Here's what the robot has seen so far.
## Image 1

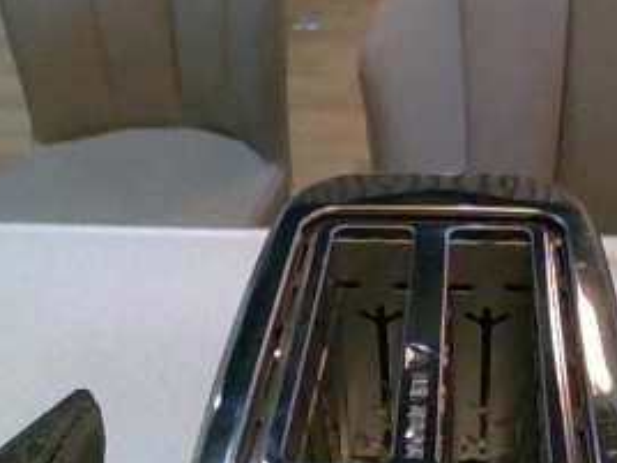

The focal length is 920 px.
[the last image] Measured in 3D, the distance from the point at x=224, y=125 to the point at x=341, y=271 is 115.2 cm.
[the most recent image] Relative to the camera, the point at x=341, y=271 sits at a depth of 43.2 cm.
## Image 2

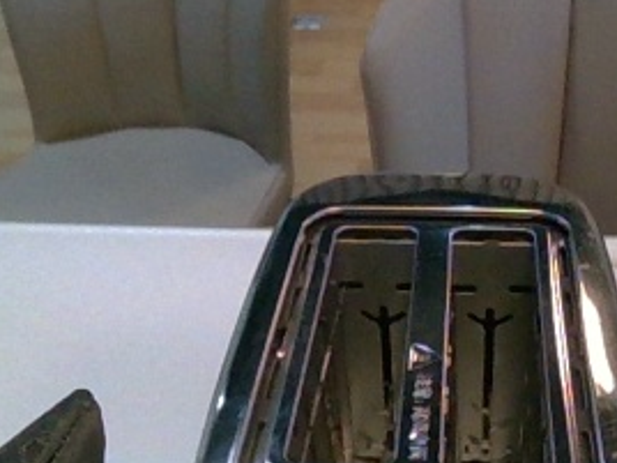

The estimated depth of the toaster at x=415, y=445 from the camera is 31.2 cm.
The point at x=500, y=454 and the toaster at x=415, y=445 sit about 16.4 cm from each other.
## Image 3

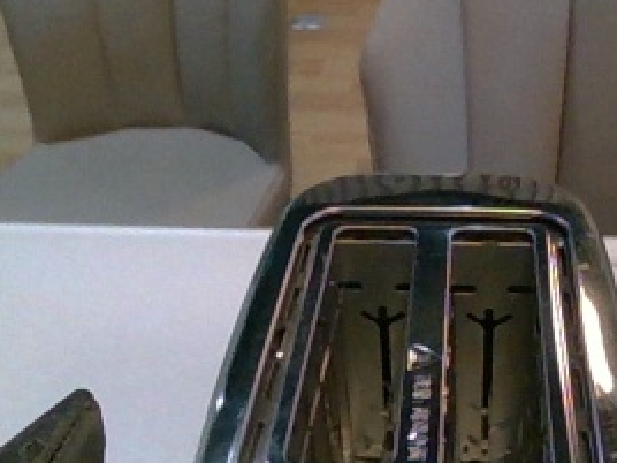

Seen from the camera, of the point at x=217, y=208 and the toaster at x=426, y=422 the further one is the point at x=217, y=208.
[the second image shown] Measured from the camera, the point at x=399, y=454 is 30.9 cm away.
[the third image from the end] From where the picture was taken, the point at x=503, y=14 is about 106.8 cm away.
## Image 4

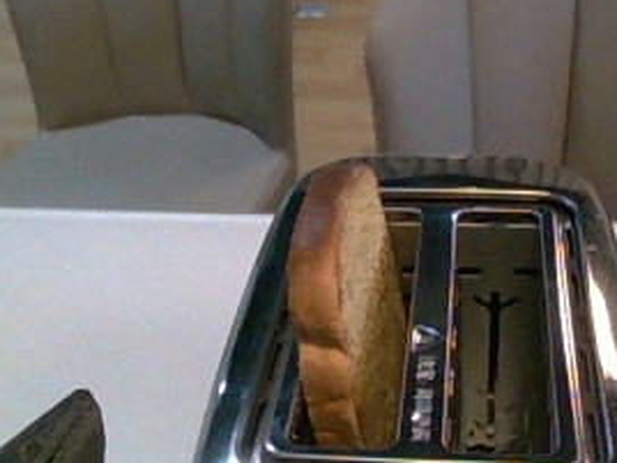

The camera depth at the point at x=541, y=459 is 28.9 cm.
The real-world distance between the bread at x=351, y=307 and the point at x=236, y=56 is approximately 118.9 cm.
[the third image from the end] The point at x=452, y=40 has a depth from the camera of 106.9 cm.
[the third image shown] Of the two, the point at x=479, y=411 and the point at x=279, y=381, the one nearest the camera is the point at x=279, y=381.
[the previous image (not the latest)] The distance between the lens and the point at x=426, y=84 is 106.5 cm.
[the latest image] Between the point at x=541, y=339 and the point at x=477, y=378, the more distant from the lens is the point at x=477, y=378.
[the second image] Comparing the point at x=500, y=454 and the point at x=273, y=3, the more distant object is the point at x=273, y=3.
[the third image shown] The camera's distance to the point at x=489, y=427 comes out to 46.9 cm.
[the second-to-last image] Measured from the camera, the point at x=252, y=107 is 148.2 cm away.
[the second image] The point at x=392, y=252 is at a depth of 42.7 cm.
